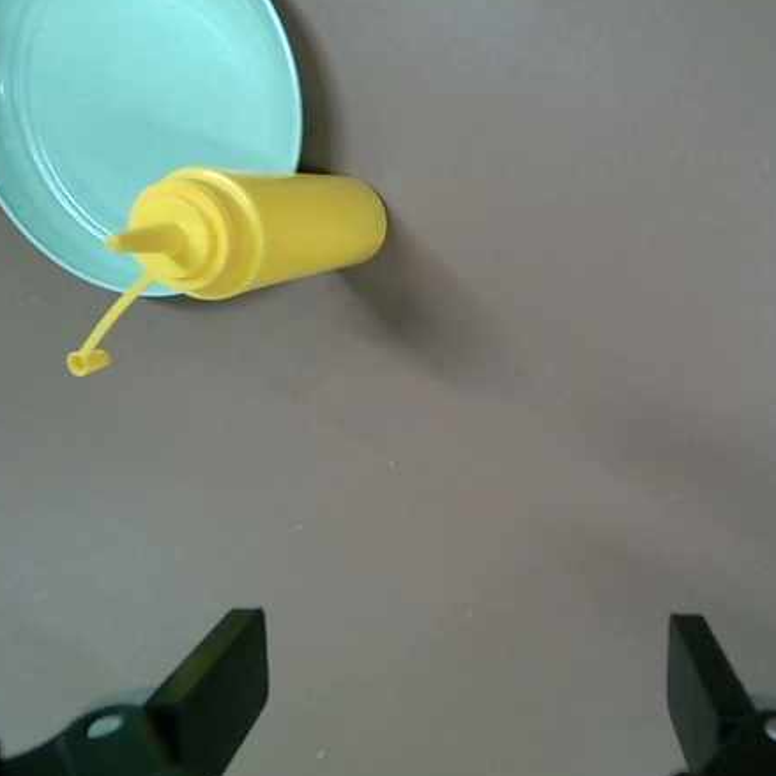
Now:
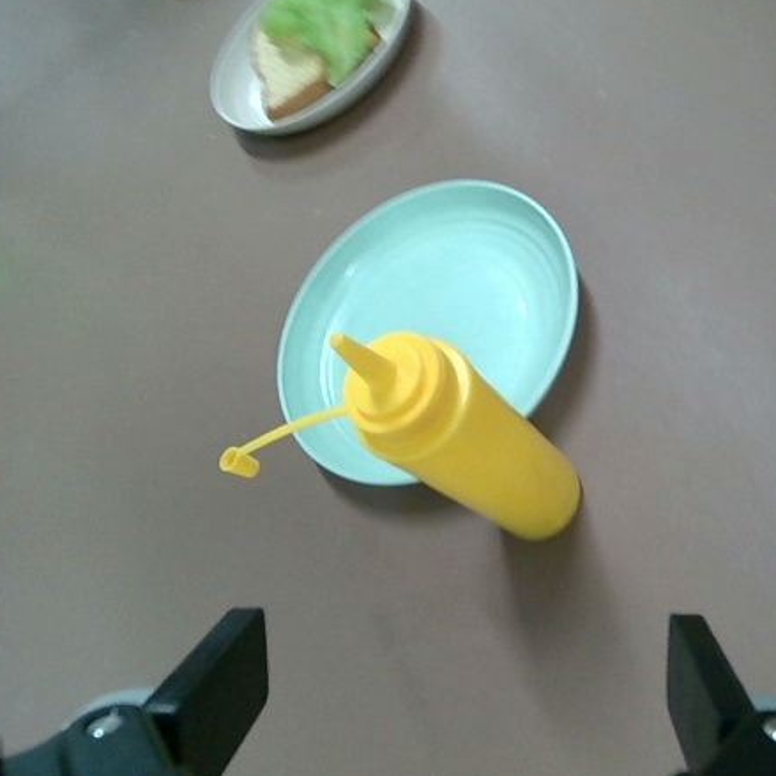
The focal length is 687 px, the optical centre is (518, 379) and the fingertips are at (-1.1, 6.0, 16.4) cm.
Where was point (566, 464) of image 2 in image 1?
[356, 185]
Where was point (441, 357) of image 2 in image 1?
[207, 190]
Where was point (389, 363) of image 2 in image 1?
[170, 225]
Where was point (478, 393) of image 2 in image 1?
[256, 195]
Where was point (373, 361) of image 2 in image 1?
[156, 234]
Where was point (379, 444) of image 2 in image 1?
[206, 292]
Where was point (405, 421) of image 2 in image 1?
[218, 267]
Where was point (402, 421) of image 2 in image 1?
[215, 269]
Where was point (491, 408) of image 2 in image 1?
[275, 198]
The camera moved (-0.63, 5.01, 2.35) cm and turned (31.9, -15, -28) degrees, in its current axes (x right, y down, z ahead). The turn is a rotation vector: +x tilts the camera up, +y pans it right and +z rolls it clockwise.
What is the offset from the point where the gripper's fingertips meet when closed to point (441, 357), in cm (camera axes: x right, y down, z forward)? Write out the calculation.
Same point in image 1: (207, 190)
Lens distortion: small
Corrected for the turn = (207, 190) rotated by (-31.9, 15, 28) degrees = (431, 497)
Parallax in y = 497 - 357 = 140 px
Pixels from centre = 497 - 379 = 118 px
Depth = (focal length × move down - pixels from centre × move ahead) / parallax = (687 × 5.01 - 118 × 2.35) / 140 = (3441.87 - 277.3) / 140 = 3164.57 / 140 = 22.6 cm
Right of the camera = (x - centre x) × depth / focal length = (441 - 518) × 22.6 / 687 = -2.5 cm
Down from the camera = (y - centre y) × depth / focal length = (357 - 379) × 22.6 / 687 = -0.7 cm
From the fingertips = (right, down, depth) - fingertips = (-2.5, -0.7, 22.6) - (-1.1, 6.0, 16.4) = (-1.4, -6.7, 6.2) cm
Between the fingers? no
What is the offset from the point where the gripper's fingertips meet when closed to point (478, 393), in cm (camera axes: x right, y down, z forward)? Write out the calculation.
Same point in image 1: (256, 195)
Lens distortion: small
Corrected for the turn = (256, 195) rotated by (-31.9, 15, 28) degrees = (465, 521)
Parallax in y = 521 - 393 = 128 px
Pixels from centre = 521 - 379 = 142 px
Depth = (focal length × move down - pixels from centre × move ahead) / parallax = (687 × 5.01 - 142 × 2.35) / 128 = (3441.87 - 333.7) / 128 = 3108.17 / 128 = 24.3 cm
Right of the camera = (x - centre x) × depth / focal length = (478 - 518) × 24.3 / 687 = -1.4 cm
Down from the camera = (y - centre y) × depth / focal length = (393 - 379) × 24.3 / 687 = 0.5 cm
From the fingertips = (right, down, depth) - fingertips = (-1.4, 0.5, 24.3) - (-1.1, 6.0, 16.4) = (-0.3, -5.5, 7.9) cm
Between the fingers? no
